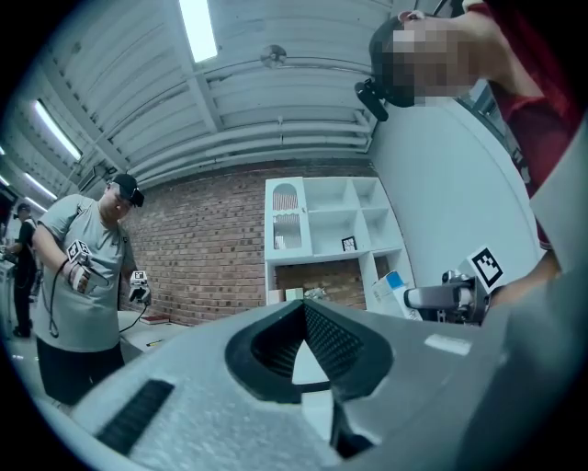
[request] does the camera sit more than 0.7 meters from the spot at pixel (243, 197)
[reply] Yes.
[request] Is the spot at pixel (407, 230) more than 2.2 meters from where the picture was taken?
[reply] No.
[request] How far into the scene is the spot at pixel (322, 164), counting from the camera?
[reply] ~1.57 meters.
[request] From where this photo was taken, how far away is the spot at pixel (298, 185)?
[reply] ~1.04 meters.
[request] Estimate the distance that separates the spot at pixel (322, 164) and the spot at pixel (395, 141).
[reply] ~0.87 meters.
